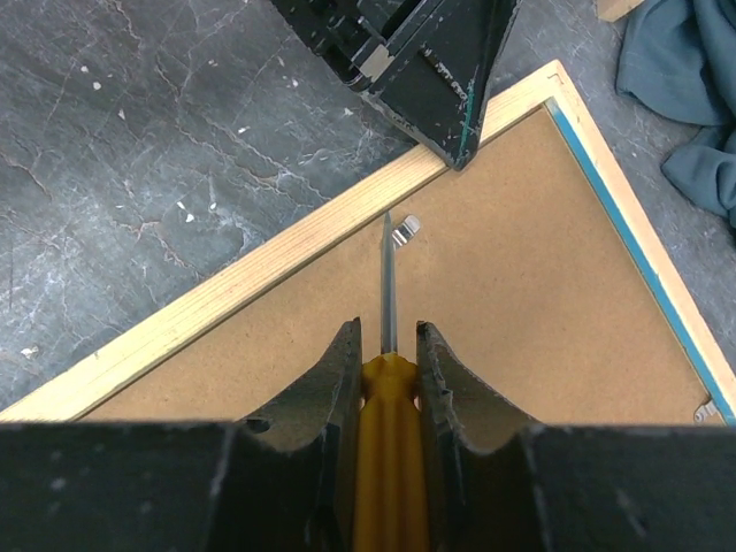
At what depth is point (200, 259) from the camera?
20.5 cm

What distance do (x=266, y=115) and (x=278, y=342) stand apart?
97mm

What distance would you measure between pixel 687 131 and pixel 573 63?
0.089 metres

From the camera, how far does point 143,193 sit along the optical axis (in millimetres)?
201

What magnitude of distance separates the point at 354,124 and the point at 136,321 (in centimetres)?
12.4

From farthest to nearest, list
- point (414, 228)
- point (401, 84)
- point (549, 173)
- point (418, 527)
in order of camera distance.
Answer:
1. point (549, 173)
2. point (414, 228)
3. point (401, 84)
4. point (418, 527)

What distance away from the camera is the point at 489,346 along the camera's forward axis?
9.02 inches

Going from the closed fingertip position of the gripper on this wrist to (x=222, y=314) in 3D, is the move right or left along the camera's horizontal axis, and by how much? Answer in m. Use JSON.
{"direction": "left", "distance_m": 0.061}

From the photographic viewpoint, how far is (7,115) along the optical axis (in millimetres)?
189

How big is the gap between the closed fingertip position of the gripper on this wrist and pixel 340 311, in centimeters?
6.5

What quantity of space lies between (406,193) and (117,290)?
122 millimetres

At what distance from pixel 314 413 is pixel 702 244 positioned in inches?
11.77

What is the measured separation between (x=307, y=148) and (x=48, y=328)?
122mm

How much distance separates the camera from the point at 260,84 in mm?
217

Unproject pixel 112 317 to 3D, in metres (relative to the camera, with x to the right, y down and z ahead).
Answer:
(-0.097, 0.016, 0.194)

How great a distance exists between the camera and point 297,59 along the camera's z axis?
0.222m

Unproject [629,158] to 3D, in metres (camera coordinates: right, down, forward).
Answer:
(0.150, -0.068, 0.275)

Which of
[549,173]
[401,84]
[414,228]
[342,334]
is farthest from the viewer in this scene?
[549,173]

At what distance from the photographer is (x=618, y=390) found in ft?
0.816

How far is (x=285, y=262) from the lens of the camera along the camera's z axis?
0.195m

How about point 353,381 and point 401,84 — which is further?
point 401,84

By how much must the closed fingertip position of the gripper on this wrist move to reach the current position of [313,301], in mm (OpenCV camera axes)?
(-30, -7, 60)

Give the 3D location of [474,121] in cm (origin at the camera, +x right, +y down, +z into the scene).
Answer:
(4.3, -6.2, 19.7)

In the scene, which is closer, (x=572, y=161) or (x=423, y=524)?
(x=423, y=524)

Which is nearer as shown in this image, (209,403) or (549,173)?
(209,403)

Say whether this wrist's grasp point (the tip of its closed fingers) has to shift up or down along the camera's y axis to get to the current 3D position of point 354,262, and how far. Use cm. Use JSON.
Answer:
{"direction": "up", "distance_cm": 2.3}

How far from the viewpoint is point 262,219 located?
0.213m
